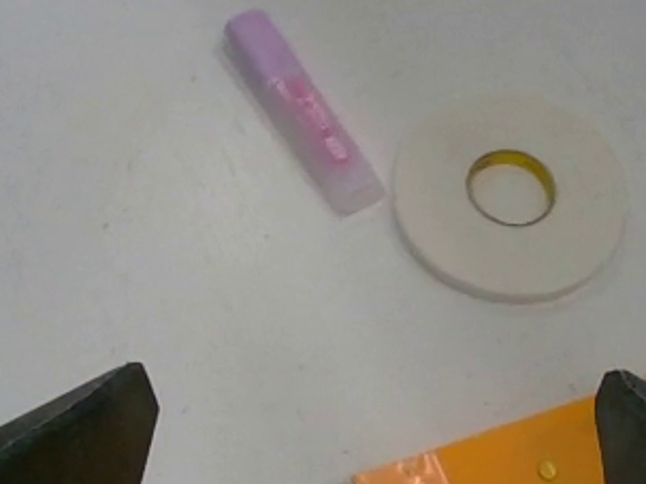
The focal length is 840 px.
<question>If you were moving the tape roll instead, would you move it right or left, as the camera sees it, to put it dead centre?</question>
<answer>left</answer>
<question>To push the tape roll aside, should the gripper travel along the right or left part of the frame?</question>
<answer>right</answer>
